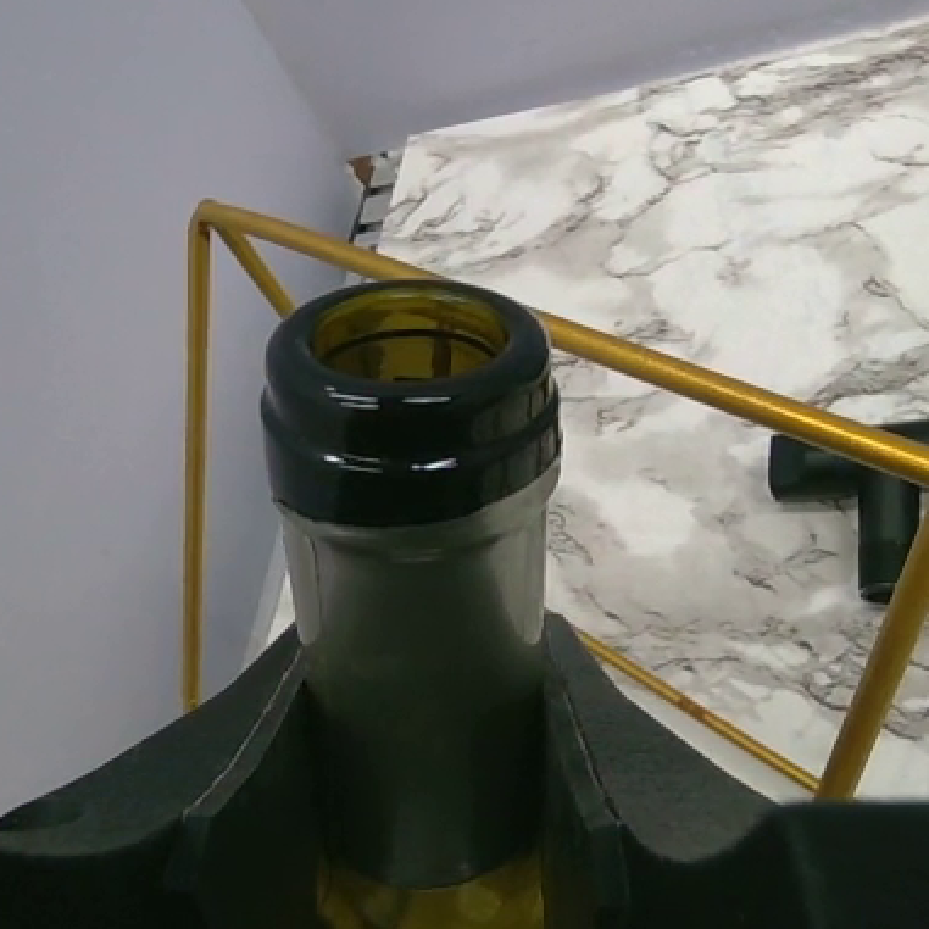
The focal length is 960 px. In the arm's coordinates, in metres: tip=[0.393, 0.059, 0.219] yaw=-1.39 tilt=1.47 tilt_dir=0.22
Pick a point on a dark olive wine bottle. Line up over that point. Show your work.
Dark olive wine bottle: at (413, 530)
Going straight down, the gripper lands at: (686, 899)
Offset right in the image ≈ 0.021 m, after correcting for the viewing angle (in raw pixels, the point is left of the landing spot)
Offset up in the image ≈ -0.017 m, after correcting for the viewing angle (in raw pixels, the point is above the landing spot)
Image right, in the arm's axes = (cos(yaw), sin(yaw)) = (cos(-1.39), sin(-1.39)) = (0.180, -0.984)
Image up, in the arm's axes = (-sin(yaw), cos(yaw)) = (0.984, 0.180)
Move = offset right · image right + offset up · image up = 0.021 · (0.180, -0.984) + (-0.017) · (0.984, 0.180) = (-0.013, -0.024) m
Target = tip + move = (0.393, 0.059) + (-0.013, -0.024) = (0.380, 0.035) m
Distance to move = √((-0.013)² + (-0.024)²) = 0.027 m
Lined up before the move (within 0.02 m)? 0.027 ≥ 0.02, so no
